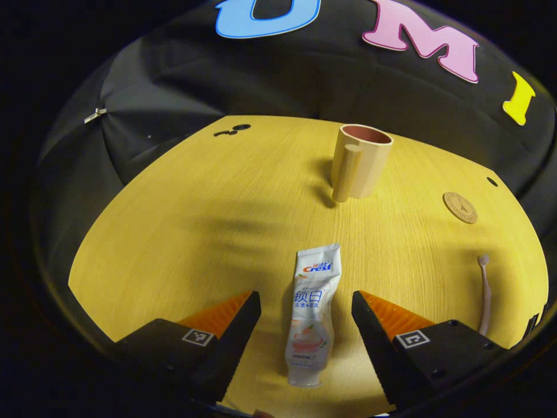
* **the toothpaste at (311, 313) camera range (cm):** 12.6
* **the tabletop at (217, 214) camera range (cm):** 24.7
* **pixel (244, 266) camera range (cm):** 19.0
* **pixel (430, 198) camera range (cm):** 25.5
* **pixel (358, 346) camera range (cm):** 11.5
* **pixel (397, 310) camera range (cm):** 8.9
